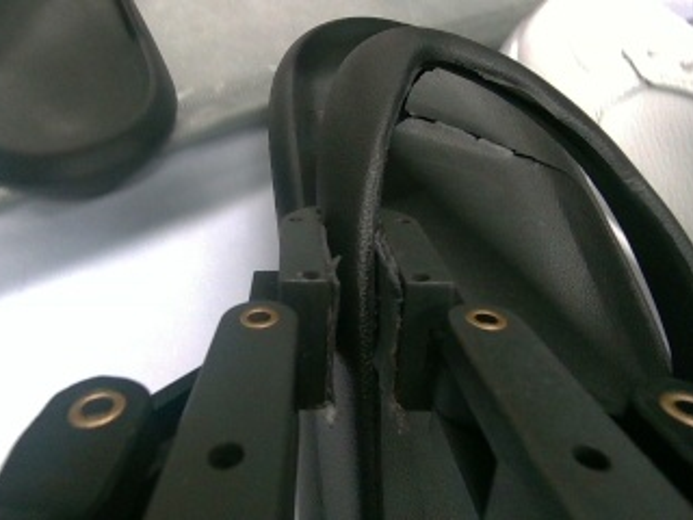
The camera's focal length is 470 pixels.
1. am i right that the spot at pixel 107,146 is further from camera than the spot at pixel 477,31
No.
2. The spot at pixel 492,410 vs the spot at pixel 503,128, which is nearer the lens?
spot at pixel 492,410
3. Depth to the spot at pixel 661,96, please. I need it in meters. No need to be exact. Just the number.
0.18
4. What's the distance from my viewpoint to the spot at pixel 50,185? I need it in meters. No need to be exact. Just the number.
0.16
